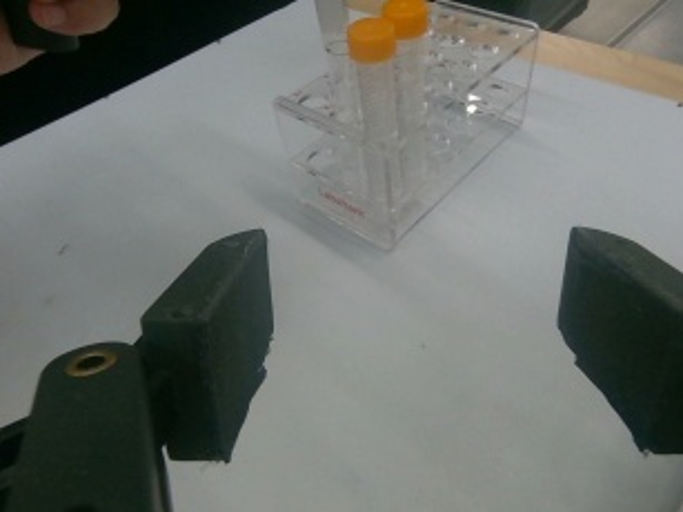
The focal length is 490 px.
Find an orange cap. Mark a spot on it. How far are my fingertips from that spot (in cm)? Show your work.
Where the fingertips would meet: pixel (420, 295), depth ≈ 11.2 cm
Orange cap: pixel (370, 32), depth ≈ 20.2 cm
Forward = object depth - fingertip depth = 20.2 - 11.2 = 9.0 cm
Right of the fingertips ≈ -1.4 cm
Down from the fingertips ≈ -10.5 cm
Total distance = sqrt(forward^2 + right^2 + down^2) = sqrt(9.0^2 + (-1.4)^2 + (-10.5)^2) = 13.9 cm
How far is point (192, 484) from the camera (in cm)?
20.5
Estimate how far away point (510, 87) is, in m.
0.332
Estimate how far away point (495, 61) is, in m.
0.280
